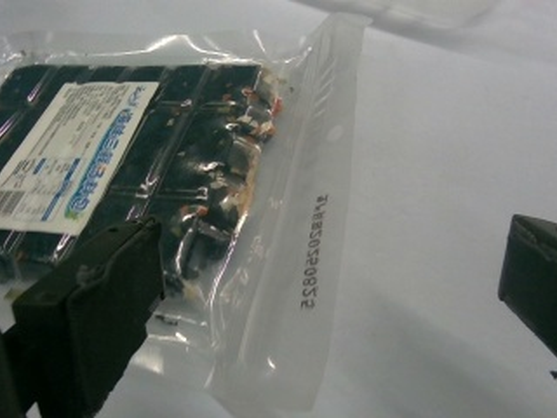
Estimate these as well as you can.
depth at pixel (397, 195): 167 millimetres
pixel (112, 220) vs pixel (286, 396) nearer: pixel (286, 396)
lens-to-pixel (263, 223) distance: 171 millimetres
